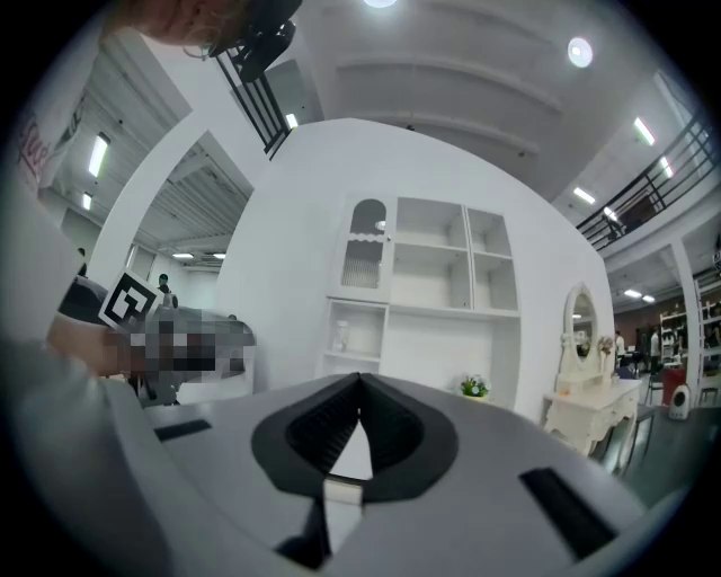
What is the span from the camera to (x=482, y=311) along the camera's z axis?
2.328 ft

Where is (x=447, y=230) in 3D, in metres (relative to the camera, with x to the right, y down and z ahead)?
(0.595, -0.418, 1.093)

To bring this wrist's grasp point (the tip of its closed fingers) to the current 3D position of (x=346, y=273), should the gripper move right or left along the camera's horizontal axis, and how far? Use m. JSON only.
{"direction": "left", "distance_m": 0.075}

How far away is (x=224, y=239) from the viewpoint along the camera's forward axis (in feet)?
9.558

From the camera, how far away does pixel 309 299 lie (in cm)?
105.3

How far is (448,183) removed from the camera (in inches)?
48.64

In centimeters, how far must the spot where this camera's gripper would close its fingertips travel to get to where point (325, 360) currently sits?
72.7

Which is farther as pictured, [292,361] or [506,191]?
[506,191]

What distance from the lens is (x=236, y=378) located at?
646mm

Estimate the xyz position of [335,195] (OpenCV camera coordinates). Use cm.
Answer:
(-23.3, -77.0, 127.3)

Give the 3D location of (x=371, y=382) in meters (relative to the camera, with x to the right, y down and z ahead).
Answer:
(0.005, 0.056, 0.095)

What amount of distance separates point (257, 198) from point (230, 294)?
3.185 ft

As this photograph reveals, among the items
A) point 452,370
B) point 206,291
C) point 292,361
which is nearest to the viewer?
point 452,370

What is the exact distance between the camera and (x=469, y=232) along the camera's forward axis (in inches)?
32.46

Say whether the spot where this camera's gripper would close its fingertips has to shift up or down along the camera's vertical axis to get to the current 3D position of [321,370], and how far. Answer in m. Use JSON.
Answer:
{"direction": "down", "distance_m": 0.314}

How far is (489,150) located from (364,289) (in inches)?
152.80

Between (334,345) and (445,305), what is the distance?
0.687 metres

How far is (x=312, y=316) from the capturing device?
1.021 m

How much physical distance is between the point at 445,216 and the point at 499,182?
101.4 centimetres

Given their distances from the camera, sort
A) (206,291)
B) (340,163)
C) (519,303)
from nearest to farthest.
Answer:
1. (519,303)
2. (340,163)
3. (206,291)

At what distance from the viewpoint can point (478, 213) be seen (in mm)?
880

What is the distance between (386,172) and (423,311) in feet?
4.047

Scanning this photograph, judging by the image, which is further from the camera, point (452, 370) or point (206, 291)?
point (206, 291)

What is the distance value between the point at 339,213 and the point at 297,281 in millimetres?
593

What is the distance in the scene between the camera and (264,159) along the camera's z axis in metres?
1.483

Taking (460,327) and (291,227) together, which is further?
(291,227)

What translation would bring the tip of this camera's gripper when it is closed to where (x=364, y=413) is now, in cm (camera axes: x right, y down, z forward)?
(0.8, 2.8, -0.9)
